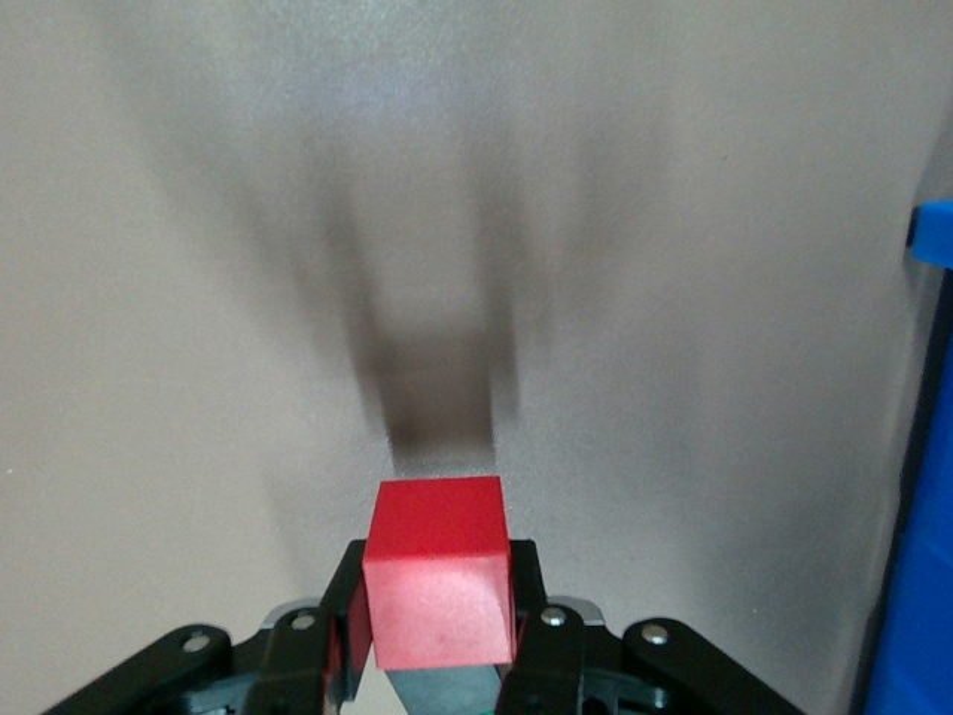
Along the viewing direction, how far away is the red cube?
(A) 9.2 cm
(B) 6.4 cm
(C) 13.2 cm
C
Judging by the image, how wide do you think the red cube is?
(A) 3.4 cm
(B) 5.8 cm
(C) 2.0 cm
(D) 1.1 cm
A
